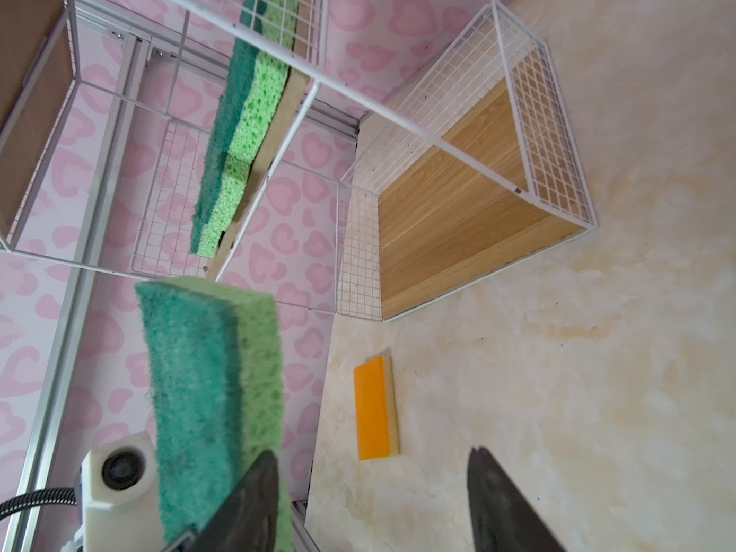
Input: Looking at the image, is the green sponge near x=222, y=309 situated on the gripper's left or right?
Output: left
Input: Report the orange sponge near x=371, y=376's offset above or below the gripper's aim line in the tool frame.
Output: 10 in down
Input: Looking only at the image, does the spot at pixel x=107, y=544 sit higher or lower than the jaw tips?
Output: lower
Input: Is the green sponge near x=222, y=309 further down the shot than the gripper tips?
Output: no
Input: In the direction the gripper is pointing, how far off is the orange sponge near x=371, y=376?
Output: 12 in
